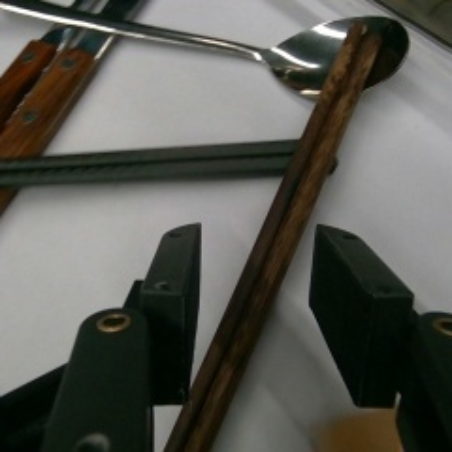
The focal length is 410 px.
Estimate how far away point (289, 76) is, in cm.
15.6
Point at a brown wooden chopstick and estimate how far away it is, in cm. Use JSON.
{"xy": [223, 366], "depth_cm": 11.4}
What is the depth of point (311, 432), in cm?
11.1
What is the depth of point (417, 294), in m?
0.12
